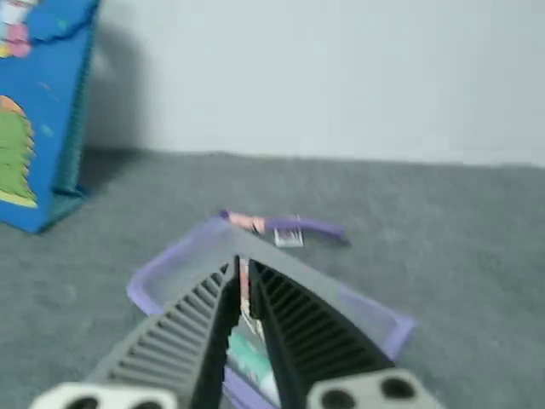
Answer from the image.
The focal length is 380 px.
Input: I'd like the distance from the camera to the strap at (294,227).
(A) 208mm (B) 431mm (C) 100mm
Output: B
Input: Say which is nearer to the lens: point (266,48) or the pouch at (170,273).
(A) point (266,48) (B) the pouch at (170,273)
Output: B
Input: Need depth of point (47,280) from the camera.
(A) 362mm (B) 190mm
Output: A
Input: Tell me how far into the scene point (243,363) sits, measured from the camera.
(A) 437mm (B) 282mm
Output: B
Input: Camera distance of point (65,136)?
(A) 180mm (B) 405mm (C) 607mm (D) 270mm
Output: B
